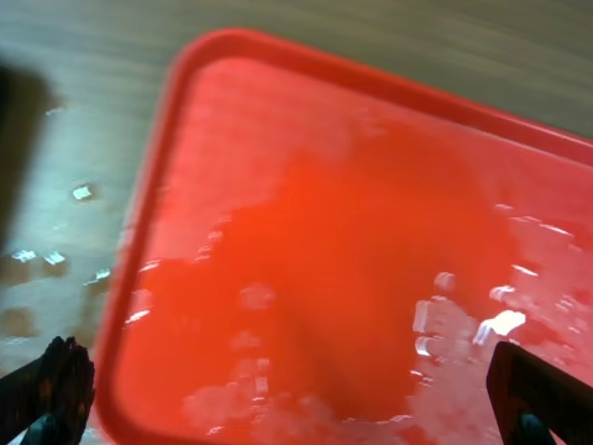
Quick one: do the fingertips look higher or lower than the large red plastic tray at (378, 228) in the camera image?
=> Lower.
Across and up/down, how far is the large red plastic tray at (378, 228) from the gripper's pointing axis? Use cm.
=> 6.7 cm to the right; 6.4 cm down.
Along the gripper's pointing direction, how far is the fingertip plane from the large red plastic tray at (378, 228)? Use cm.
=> 20.0 cm.
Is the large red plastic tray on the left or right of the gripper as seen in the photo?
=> Right.
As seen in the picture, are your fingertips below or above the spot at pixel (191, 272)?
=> Below.
